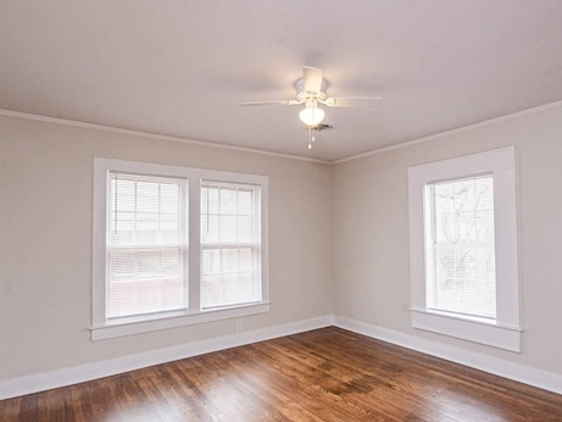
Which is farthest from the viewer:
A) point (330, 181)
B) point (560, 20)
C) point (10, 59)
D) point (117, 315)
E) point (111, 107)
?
point (330, 181)

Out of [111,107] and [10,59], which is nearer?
[10,59]

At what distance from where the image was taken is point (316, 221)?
225 inches

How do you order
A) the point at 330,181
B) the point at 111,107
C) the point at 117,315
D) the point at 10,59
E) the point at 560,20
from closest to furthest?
1. the point at 560,20
2. the point at 10,59
3. the point at 111,107
4. the point at 117,315
5. the point at 330,181

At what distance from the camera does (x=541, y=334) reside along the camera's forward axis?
127 inches

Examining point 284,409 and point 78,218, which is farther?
point 78,218

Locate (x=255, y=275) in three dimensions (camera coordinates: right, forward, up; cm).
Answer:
(-33, 519, -87)

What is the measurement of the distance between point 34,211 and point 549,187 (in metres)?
4.78

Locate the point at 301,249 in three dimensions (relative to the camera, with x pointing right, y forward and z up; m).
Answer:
(0.32, 5.54, -0.56)

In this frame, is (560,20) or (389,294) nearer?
(560,20)

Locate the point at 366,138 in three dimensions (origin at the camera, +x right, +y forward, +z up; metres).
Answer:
(1.03, 4.44, 0.86)

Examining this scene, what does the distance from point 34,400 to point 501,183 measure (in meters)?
4.75

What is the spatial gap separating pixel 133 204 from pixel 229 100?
72.1 inches

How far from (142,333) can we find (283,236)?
2129mm

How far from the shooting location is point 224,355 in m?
4.50

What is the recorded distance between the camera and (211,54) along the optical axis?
2.46m

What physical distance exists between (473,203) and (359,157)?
1.87 m

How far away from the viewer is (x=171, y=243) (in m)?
4.56

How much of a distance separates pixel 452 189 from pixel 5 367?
4715 millimetres

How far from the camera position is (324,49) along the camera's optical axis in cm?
231

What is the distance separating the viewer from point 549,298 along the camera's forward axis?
10.4 feet

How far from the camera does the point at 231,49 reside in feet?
7.81

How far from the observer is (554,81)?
106 inches
